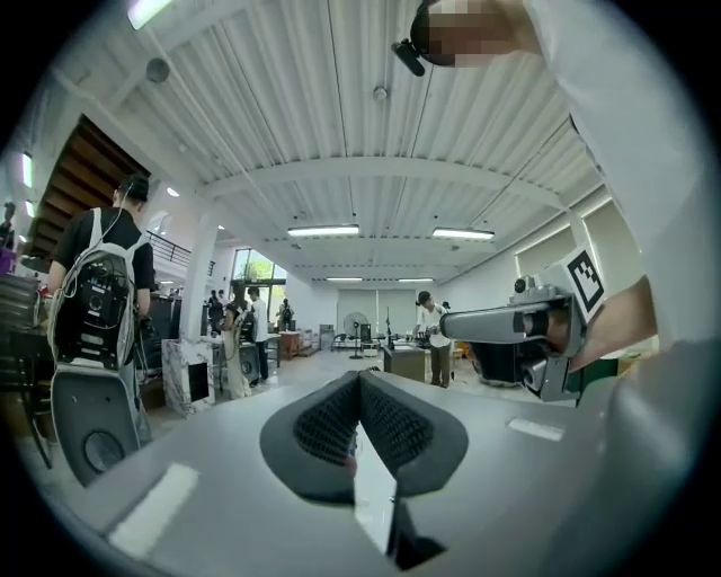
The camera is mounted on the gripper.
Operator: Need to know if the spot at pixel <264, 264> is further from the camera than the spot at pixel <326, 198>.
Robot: yes
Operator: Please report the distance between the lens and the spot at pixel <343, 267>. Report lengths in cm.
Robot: ~519 centimeters
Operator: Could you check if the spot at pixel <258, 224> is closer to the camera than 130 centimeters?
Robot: no
